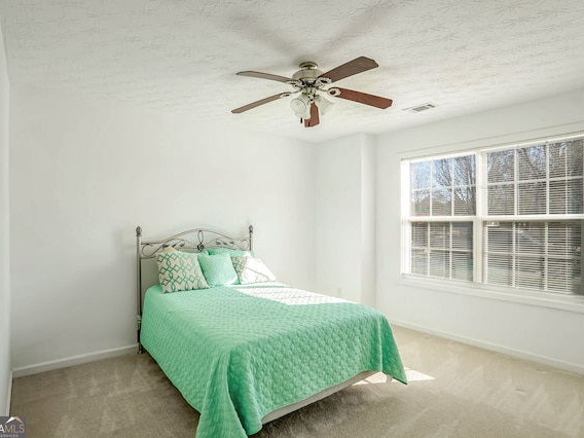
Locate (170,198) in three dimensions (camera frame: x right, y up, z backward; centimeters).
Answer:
(-133, 22, -382)

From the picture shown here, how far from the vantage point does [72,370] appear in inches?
121

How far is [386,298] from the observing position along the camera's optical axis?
4656 millimetres

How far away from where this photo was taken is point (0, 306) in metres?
2.02

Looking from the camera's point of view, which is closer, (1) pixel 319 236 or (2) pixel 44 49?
(2) pixel 44 49

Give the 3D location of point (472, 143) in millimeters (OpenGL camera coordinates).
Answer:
(1970, 825, -3834)

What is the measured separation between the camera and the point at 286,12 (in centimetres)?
198

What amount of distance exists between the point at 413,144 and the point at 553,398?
2.89 meters

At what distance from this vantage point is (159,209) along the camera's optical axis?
3.74m

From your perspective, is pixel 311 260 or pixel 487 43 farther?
pixel 311 260

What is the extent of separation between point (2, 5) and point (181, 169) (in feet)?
7.06

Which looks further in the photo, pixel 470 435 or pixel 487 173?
pixel 487 173

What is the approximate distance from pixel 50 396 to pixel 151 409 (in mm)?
841

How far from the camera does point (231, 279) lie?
3.69 meters

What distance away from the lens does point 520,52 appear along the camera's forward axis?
2.46 meters

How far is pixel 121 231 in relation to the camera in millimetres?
3499

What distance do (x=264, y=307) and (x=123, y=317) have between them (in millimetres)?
1669

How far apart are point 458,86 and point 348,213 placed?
83.7 inches

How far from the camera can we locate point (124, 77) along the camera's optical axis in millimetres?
2836

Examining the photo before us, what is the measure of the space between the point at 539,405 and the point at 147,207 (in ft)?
12.4

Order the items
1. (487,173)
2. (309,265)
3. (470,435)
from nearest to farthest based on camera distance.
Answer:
(470,435)
(487,173)
(309,265)

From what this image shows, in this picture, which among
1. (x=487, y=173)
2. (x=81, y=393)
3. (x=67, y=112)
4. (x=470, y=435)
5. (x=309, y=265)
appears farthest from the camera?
(x=309, y=265)

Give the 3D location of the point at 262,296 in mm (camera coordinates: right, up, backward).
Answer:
(-267, -705, -3174)
